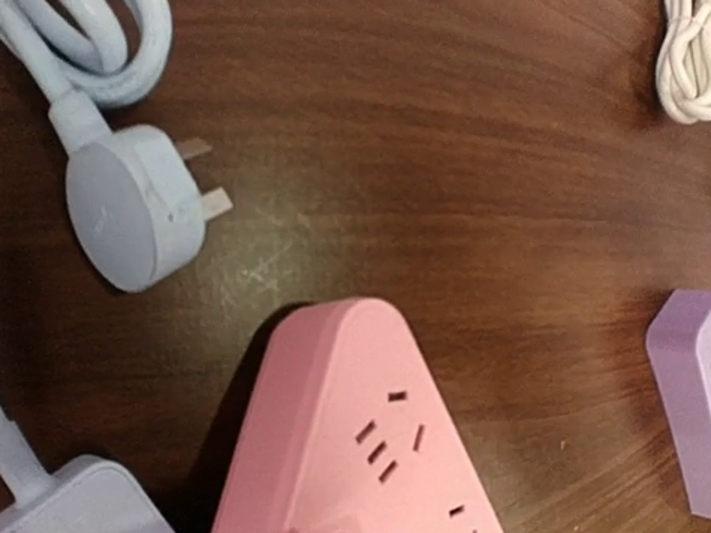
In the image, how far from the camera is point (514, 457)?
0.601ft

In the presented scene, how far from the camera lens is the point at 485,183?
0.18 m

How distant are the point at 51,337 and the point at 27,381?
0.01m

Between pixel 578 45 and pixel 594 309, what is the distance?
128 mm

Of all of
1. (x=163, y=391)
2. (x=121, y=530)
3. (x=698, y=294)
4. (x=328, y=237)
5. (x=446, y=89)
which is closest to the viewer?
(x=121, y=530)

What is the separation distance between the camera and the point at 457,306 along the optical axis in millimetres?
173

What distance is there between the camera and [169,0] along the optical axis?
0.14 meters

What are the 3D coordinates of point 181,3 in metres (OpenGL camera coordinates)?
(-0.054, 0.082, -0.137)

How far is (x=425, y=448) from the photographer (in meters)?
0.13

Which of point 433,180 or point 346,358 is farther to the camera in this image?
point 433,180

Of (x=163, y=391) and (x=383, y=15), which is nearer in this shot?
(x=163, y=391)

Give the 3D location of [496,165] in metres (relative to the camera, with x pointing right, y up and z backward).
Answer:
(0.053, 0.039, -0.185)

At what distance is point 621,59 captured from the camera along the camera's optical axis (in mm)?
231

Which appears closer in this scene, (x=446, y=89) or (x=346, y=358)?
(x=346, y=358)

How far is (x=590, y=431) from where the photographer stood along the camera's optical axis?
0.20 m

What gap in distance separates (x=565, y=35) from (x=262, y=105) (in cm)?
15.5

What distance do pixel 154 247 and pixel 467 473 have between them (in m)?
0.11

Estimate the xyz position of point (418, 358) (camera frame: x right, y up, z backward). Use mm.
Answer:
(17, -25, -133)

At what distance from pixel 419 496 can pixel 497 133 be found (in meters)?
0.14

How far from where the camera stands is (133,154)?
0.10 m

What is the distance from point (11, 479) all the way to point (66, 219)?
0.224 feet

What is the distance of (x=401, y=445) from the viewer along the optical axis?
12.2 cm

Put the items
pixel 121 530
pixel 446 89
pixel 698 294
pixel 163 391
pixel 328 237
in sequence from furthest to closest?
pixel 698 294 → pixel 446 89 → pixel 328 237 → pixel 163 391 → pixel 121 530
